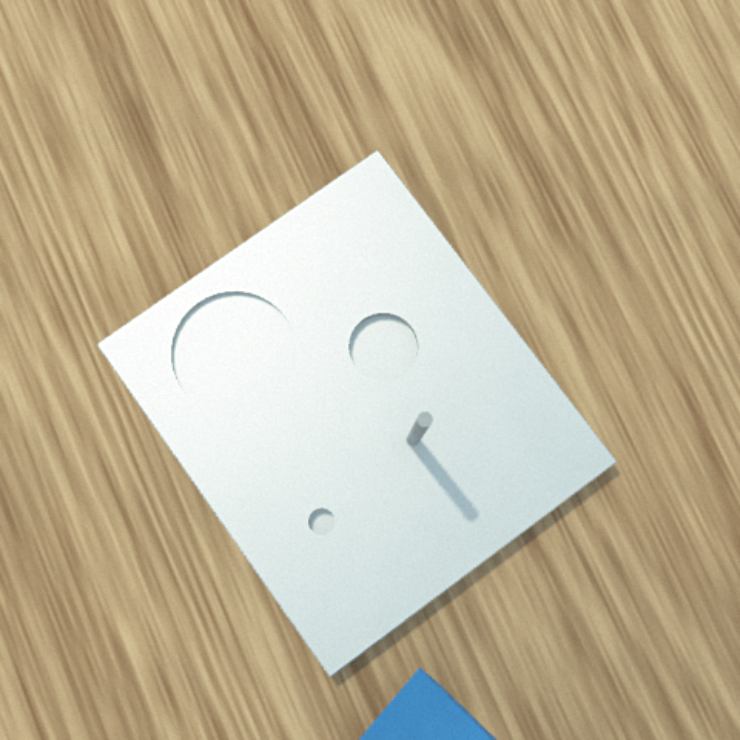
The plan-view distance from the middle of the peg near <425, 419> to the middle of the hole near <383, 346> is 3.3 centimetres.
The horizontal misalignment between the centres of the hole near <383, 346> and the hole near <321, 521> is 6.2 centimetres.
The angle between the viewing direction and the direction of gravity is 10°.
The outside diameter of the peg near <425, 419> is 0.4 centimetres.
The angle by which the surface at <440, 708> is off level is 49°.
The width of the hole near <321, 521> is 0.9 centimetres.
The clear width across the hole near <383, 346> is 2.4 centimetres.
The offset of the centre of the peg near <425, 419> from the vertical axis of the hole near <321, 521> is 4.1 centimetres.
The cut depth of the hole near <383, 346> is 0.5 centimetres.
